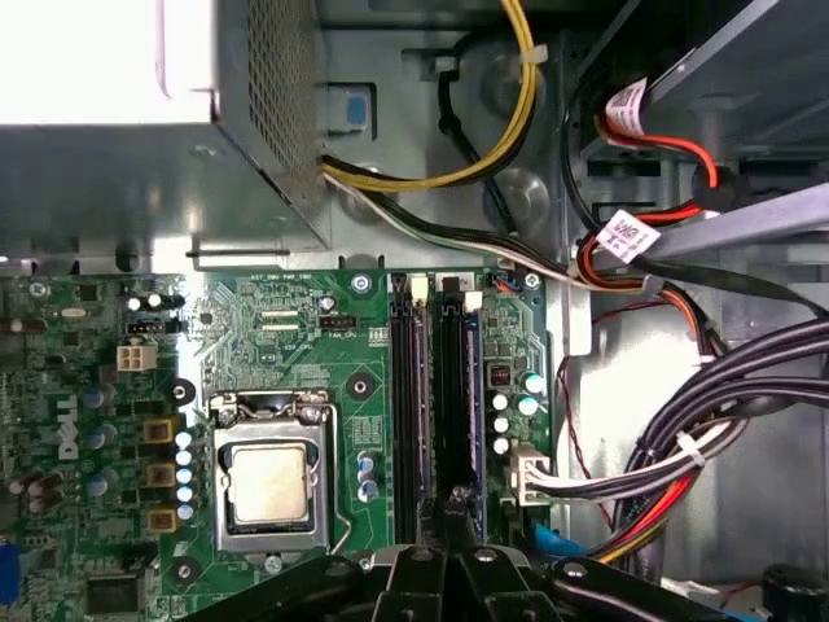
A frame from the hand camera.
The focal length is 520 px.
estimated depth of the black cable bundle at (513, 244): 21.5 cm
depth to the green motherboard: 21.1 cm
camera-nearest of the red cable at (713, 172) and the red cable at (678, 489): the red cable at (713, 172)
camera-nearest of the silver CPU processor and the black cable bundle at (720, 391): the black cable bundle
